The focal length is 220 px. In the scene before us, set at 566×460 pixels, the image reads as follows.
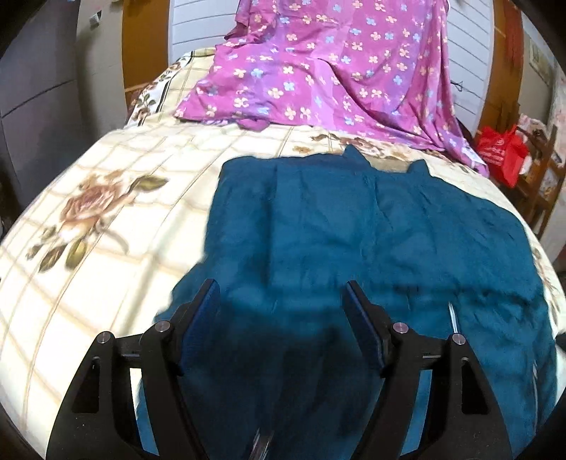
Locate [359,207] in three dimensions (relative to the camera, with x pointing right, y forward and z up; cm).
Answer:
(7.1, 18.7, 2.1)

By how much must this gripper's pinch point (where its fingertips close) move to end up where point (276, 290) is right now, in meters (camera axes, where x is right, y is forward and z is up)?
(-0.003, 0.029, -0.010)

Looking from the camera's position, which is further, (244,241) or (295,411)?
(244,241)

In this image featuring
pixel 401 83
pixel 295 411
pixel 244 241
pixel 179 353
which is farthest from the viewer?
pixel 401 83

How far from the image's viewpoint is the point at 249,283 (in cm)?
16.1

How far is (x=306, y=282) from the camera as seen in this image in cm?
16.0

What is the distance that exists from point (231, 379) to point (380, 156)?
1.709ft

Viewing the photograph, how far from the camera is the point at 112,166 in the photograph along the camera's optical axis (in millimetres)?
360

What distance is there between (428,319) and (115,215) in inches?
15.98

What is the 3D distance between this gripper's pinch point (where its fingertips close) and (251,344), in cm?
5.0

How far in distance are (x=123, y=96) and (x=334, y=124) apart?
1229 millimetres

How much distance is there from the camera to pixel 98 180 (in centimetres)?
32.6

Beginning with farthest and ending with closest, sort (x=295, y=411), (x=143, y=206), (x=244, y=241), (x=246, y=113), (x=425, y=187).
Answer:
(x=246, y=113) → (x=143, y=206) → (x=425, y=187) → (x=244, y=241) → (x=295, y=411)

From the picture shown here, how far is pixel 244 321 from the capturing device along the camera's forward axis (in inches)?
5.95

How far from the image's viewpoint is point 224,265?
16.7 cm

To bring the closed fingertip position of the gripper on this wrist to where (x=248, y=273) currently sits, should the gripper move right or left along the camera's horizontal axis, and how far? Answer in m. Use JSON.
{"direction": "left", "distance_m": 0.024}

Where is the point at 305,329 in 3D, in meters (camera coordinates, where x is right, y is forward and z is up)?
(0.019, 0.150, -0.073)

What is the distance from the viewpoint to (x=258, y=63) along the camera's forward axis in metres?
0.524

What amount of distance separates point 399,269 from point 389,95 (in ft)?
2.856

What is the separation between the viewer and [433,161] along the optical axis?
0.521 meters

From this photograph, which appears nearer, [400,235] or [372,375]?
[372,375]

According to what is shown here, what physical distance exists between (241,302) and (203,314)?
0.231 ft

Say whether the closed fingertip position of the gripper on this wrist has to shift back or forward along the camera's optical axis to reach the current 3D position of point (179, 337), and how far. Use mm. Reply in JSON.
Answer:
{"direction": "back", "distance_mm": 63}

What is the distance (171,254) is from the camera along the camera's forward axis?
21.4 centimetres

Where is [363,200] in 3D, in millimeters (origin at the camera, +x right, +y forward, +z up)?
(77, 191, 29)

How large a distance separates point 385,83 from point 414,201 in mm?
800

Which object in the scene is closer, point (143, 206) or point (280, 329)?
point (280, 329)
